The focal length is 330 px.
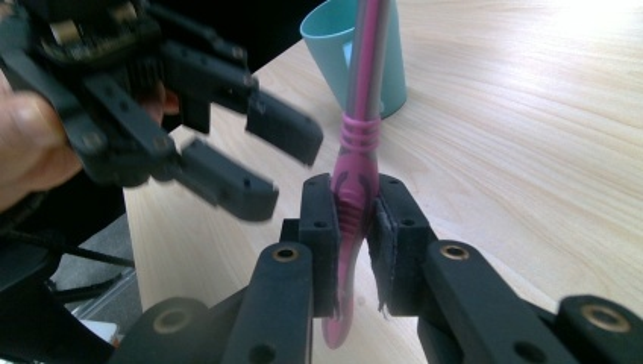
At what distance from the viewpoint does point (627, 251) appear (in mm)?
180

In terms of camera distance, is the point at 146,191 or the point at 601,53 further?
the point at 146,191

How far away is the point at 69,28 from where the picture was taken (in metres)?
0.140

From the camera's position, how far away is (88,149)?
120 millimetres

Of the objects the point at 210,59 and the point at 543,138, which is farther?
the point at 543,138

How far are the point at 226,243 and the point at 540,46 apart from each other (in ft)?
1.145

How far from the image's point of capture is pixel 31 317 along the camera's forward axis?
39.1 centimetres

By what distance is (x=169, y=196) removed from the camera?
389mm

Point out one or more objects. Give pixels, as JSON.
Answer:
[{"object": "pink toothbrush", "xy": [354, 166]}]

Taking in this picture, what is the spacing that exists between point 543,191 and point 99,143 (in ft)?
0.827

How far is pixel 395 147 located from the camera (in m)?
0.298

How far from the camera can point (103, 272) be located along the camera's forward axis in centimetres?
138.7

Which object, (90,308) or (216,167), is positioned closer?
(216,167)

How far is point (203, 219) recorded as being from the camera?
0.337m

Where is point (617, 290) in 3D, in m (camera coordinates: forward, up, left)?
(0.170, -0.056, -0.154)

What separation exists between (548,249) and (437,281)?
17.2cm

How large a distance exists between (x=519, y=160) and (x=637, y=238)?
82 millimetres

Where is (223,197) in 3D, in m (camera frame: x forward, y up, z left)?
(0.129, -0.006, 0.038)
